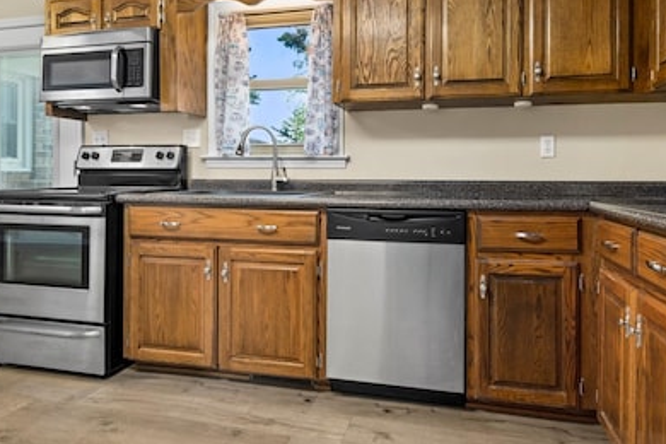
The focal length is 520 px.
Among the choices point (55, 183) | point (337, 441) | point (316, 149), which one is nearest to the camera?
point (337, 441)

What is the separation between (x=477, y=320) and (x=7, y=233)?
2.48 metres

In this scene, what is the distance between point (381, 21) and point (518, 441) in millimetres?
2006

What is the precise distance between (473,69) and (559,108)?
592 millimetres

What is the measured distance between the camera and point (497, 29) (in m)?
2.40

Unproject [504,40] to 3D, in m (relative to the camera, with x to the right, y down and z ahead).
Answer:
(0.84, -0.89, 2.40)

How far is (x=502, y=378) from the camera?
2.26 metres

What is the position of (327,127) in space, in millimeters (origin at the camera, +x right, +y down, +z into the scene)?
(-31, -571, 3029)

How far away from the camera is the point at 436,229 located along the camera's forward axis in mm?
2270

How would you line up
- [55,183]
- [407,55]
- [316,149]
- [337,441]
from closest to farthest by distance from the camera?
[337,441]
[407,55]
[316,149]
[55,183]

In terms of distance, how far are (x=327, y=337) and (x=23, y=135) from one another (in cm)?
293

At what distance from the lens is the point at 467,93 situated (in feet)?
8.14

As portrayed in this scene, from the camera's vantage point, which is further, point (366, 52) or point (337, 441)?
point (366, 52)

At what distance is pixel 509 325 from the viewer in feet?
7.31

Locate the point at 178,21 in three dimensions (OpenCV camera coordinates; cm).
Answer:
(-90, -118, 296)

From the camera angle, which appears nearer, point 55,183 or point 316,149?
point 316,149

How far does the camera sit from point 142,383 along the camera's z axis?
2.72 m

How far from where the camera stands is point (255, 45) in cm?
321

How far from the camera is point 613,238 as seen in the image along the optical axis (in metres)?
1.82

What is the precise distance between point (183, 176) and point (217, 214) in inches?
33.8

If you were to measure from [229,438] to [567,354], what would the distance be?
1.41m

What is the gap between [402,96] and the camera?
257cm
